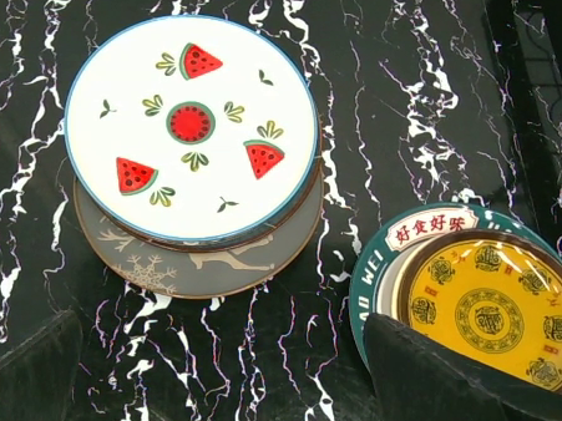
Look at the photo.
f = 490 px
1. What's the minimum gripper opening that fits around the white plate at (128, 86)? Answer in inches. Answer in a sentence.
The true width of the white plate at (128, 86) is 8.0 inches.
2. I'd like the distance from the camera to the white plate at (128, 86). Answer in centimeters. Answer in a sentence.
Seen from the camera, the white plate at (128, 86) lies at a depth of 41.0 centimeters.
